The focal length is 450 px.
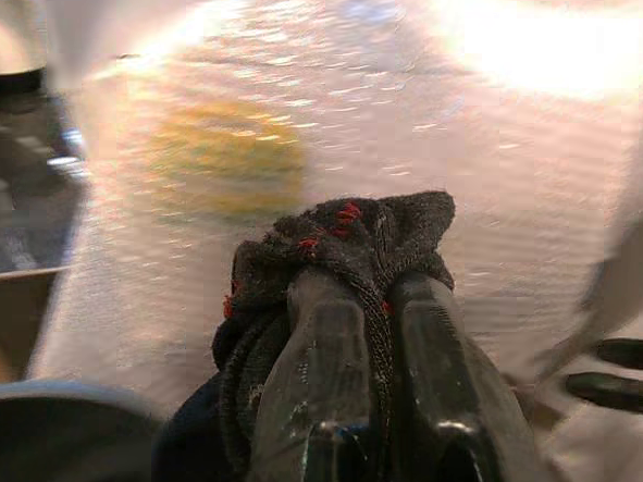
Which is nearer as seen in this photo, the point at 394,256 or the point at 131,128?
the point at 394,256

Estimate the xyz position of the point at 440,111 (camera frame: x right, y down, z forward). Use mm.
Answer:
(57, -62, 213)

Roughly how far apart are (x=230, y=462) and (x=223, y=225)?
149mm

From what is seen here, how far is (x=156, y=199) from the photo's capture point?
0.216 m

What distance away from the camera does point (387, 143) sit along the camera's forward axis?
0.214m

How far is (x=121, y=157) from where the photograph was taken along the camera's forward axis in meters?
0.207

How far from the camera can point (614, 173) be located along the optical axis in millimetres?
241

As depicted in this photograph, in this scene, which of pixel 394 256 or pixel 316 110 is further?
pixel 316 110

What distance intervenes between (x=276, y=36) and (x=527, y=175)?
0.470ft

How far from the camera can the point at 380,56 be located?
199 millimetres

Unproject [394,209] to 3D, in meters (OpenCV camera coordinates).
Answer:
(0.018, -0.008, 0.108)

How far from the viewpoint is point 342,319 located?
0.070m

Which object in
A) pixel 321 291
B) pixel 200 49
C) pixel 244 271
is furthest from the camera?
pixel 200 49

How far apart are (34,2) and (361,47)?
5.30 inches

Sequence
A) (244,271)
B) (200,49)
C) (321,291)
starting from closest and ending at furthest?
(321,291) → (244,271) → (200,49)

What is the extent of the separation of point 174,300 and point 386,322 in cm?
20.1

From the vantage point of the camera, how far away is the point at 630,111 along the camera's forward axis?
22.4cm

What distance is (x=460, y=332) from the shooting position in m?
0.069

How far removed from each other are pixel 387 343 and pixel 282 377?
2.0cm

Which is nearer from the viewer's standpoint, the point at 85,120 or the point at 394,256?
the point at 394,256

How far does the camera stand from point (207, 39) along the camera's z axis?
185 mm

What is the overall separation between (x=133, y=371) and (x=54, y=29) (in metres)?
0.188

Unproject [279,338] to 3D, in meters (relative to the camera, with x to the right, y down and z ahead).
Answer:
(-0.010, 0.022, 0.101)
